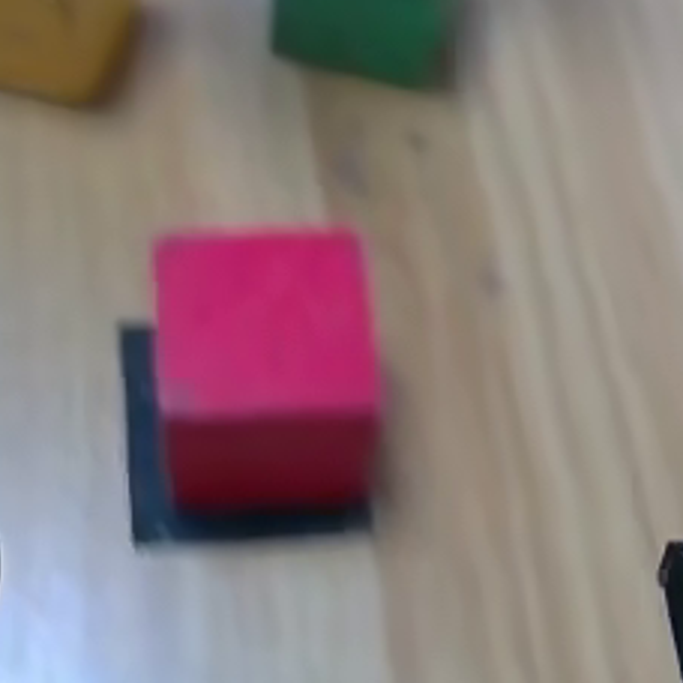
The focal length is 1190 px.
The estimated width of the red block @ [265, 334] is 0.039m.
